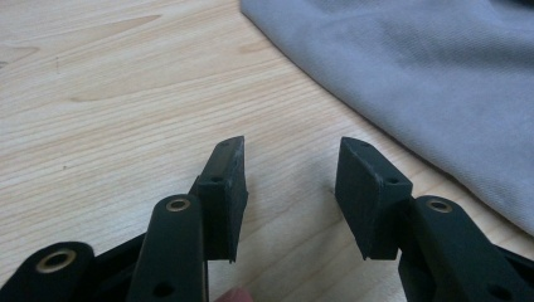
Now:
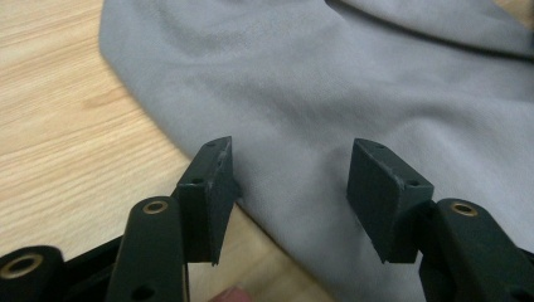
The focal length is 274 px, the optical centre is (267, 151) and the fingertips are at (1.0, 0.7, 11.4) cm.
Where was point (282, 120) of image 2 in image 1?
[412, 65]
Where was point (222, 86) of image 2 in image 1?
[361, 31]
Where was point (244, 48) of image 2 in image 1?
[377, 7]
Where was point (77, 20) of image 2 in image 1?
out of view
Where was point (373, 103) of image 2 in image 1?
[508, 49]
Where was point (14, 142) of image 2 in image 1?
[189, 73]
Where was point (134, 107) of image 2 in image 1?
[280, 55]
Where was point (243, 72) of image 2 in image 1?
[383, 20]
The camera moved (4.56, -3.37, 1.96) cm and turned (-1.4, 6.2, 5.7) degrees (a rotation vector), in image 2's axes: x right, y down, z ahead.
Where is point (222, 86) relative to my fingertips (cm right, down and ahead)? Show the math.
Match in image 1: (361, 31)
Lens distortion: small
Without the rotation = (361, 31) rotated by (1.4, -6.2, -5.7) degrees = (317, 19)
Disparity in x = 317 - 222 = 95 px
Pixels from centre = 317 - 267 = 50 px
Depth = (focal length × move right - pixels from centre × move ahead) / disparity = (274 × 4.56 - 50 × 1.96) / 95 = (1249.44 - 98) / 95 = 1151.44 / 95 = 12.1 cm
Right of the camera = (x - centre x) × depth / focal length = (222 - 267) × 12.1 / 274 = -2.0 cm
Down from the camera = (y - centre y) × depth / focal length = (86 - 151) × 12.1 / 274 = -2.9 cm
Offset = (right, down, depth) - fingertips = (-2.0, -2.9, 12.1) - (1.0, 0.7, 11.4) = (-3.0, -3.6, 0.7) cm
Between the fingers? no
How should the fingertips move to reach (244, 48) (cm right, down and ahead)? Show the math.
Match in image 1: (377, 7)
Lens distortion: small
Without the rotation = (377, 7) rotated by (1.4, -6.2, -5.7) degrees = (331, -5)
Disparity in x = 331 - 244 = 87 px
Pixels from centre = 331 - 267 = 64 px
Depth = (focal length × move right - pixels from centre × move ahead) / disparity = (274 × 4.56 - 64 × 1.96) / 87 = (1249.44 - 125.44) / 87 = 1124 / 87 = 12.9 cm
Right of the camera = (x - centre x) × depth / focal length = (244 - 267) × 12.9 / 274 = -1.1 cm
Down from the camera = (y - centre y) × depth / focal length = (48 - 151) × 12.9 / 274 = -4.8 cm
Offset = (right, down, depth) - fingertips = (-1.1, -4.8, 12.9) - (1.0, 0.7, 11.4) = (-2.1, -5.5, 1.5) cm
Between the fingers? no
